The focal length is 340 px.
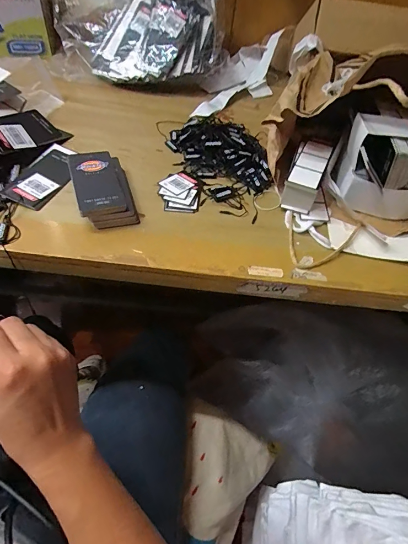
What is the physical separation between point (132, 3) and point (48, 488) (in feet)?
2.304

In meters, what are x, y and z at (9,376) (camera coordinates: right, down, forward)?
(-0.124, 0.066, 0.219)

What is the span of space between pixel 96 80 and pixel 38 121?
0.195m

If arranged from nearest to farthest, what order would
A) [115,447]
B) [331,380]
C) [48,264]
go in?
[48,264], [115,447], [331,380]

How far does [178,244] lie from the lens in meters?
0.377

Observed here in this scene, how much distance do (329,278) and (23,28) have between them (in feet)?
2.259

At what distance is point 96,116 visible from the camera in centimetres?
54.7

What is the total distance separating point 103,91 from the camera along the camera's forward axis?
595 mm

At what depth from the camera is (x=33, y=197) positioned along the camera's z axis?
40.5cm

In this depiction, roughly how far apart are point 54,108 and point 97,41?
0.522ft

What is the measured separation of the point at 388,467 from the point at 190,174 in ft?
2.354

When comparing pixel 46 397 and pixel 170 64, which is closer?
pixel 46 397

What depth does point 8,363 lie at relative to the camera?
220 mm

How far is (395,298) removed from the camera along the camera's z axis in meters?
0.376

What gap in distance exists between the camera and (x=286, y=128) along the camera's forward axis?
446 mm

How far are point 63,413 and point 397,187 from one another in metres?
0.410

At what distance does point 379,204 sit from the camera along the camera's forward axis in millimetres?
420

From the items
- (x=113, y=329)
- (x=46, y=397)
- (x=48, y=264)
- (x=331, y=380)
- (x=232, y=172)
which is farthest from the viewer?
(x=113, y=329)

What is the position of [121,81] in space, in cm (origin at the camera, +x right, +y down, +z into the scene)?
(-14.5, -33.4, 60.1)

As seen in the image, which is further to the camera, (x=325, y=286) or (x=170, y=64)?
(x=170, y=64)

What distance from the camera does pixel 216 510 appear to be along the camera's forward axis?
46.6 cm

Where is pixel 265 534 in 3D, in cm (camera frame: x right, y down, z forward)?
(9.2, 39.2, 51.1)

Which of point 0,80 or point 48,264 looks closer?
point 48,264
